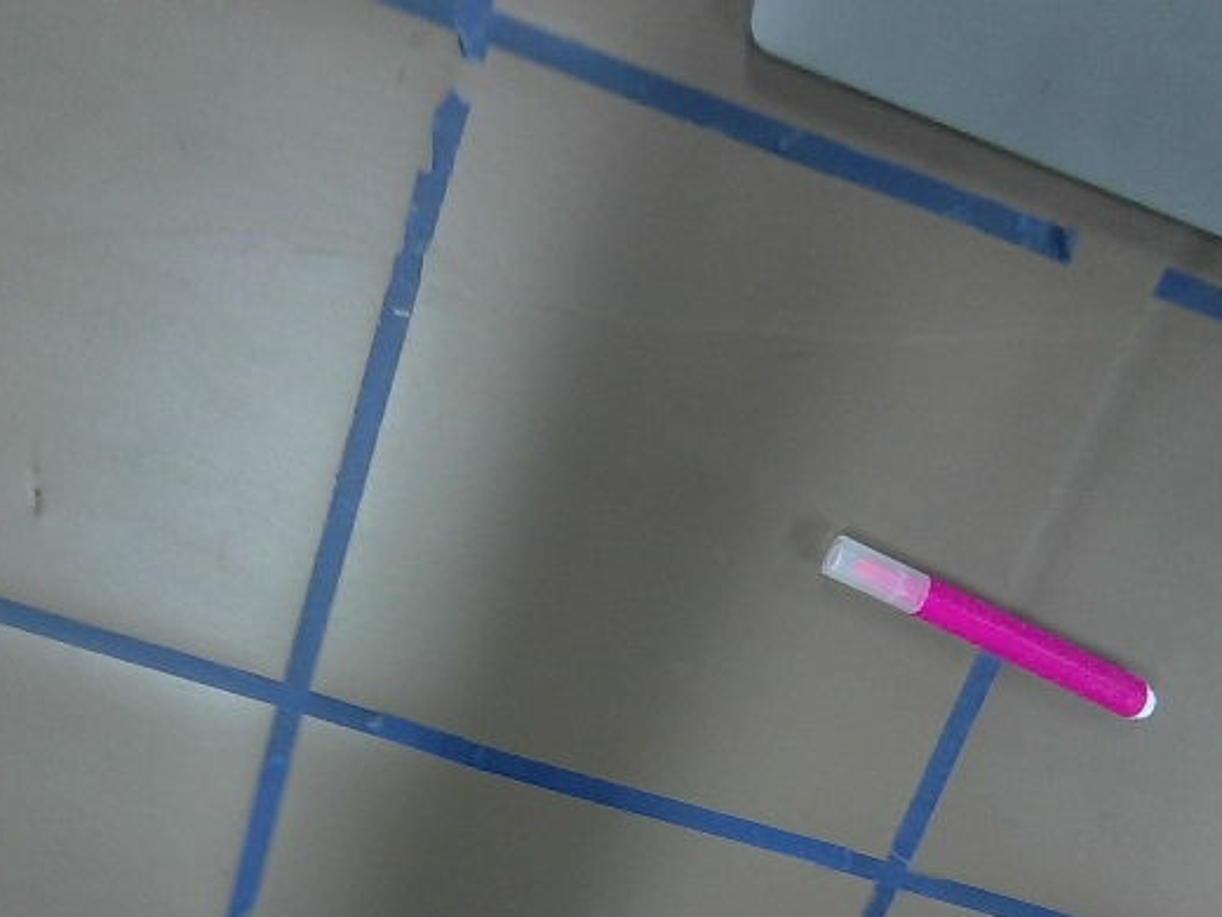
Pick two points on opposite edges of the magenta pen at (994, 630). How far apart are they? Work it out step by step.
True size ≈ 14.8 cm
Edge pixels: (831, 552), (1155, 707)
Size in the image = √((1155 − 831)² + (707 − 552)²) = 359 px
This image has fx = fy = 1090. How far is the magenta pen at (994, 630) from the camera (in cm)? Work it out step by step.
Depth = focal length × true size ÷ size in the image = 1090 × 14.8 ÷ 359 = 44.9 cm
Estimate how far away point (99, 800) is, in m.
0.438
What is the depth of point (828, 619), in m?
0.430
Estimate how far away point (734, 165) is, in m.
0.381
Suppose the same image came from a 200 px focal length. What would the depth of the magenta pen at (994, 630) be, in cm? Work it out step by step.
Depth = focal length × true size ÷ size in the image = 200 × 14.8 ÷ 359 = 8.2 cm
